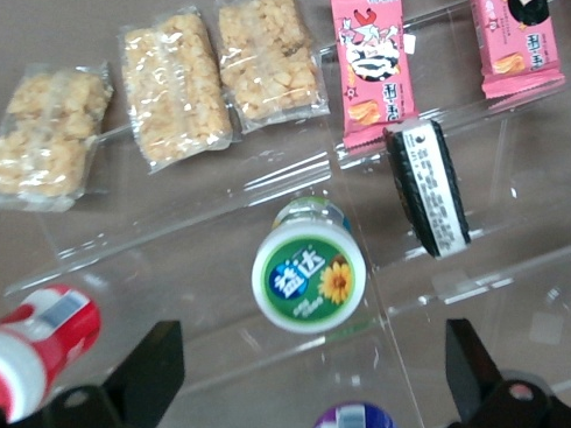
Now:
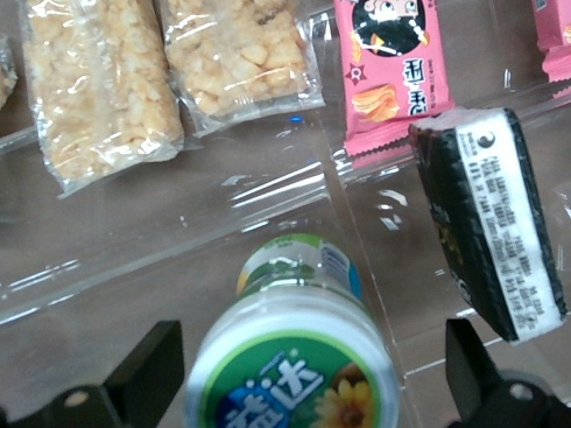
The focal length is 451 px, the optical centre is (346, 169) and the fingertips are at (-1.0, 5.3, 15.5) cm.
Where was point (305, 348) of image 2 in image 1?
[316, 245]
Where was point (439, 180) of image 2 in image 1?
[396, 162]
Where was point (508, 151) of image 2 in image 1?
[433, 145]
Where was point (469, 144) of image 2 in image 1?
[410, 140]
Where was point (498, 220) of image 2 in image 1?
[427, 185]
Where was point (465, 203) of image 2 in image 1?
[408, 174]
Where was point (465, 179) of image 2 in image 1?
[408, 160]
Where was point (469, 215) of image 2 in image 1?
[410, 181]
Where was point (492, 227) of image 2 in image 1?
[424, 189]
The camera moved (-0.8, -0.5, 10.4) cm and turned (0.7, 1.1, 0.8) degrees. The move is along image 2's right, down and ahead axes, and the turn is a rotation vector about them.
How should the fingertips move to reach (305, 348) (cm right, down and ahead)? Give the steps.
Match in image 1: (316, 245)
Lens distortion: small
Without the rotation = (316, 245) rotated by (-0.7, -1.1, -0.8) degrees = (308, 251)
Disparity in y = 251 - 348 = -97 px
Pixels from centre = 251 - 169 = 82 px
Depth = (focal length * move down - pixels from centre * move ahead) / disparity = (451 * (-0.5) - 82 * 10.4) / (-97) = (-225.5 - 852.8) / (-97) = -1078.3 / (-97) = 11.1 cm
Right of the camera = (x - centre x) * depth / focal length = (305 - 346) * 11.1 / 451 = -1.0 cm
Down from the camera = (y - centre y) * depth / focal length = (348 - 169) * 11.1 / 451 = 4.4 cm
Offset = (right, down, depth) - fingertips = (-1.0, 4.4, 11.1) - (-1.0, 5.3, 15.5) = (0.0, -0.9, -4.4) cm
If I closed now, would that point be between the fingertips? maybe
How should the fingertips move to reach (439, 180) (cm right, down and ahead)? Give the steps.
Match in image 1: (396, 162)
Lens distortion: small
Without the rotation = (396, 162) rotated by (-0.7, -1.1, -0.8) degrees = (387, 167)
Disparity in x = 387 - 439 = -52 px
Pixels from centre = 387 - 346 = 41 px
Depth = (focal length * move right - pixels from centre * move ahead) / disparity = (451 * (-0.8) - 41 * 10.4) / (-52) = (-360.8 - 426.4) / (-52) = -787.2 / (-52) = 15.1 cm
Right of the camera = (x - centre x) * depth / focal length = (439 - 346) * 15.1 / 451 = 3.1 cm
Down from the camera = (y - centre y) * depth / focal length = (180 - 169) * 15.1 / 451 = 0.4 cm
Offset = (right, down, depth) - fingertips = (3.1, 0.4, 15.1) - (-1.0, 5.3, 15.5) = (4.1, -4.9, -0.4) cm
If I closed now, would that point be between the fingertips? no
